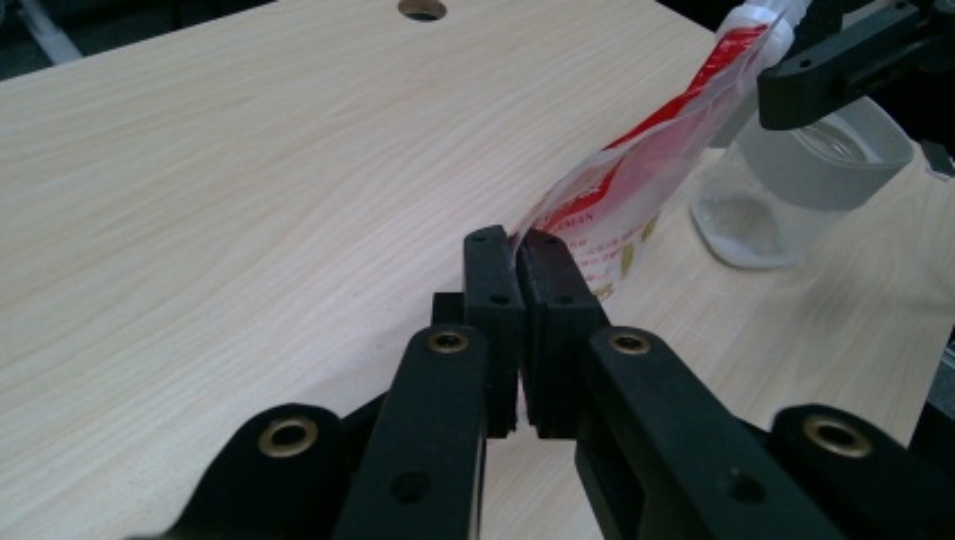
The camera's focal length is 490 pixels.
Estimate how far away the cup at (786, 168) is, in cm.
29.5
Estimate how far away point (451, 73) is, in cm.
42.9
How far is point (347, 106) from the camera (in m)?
0.384
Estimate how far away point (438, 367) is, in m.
0.070
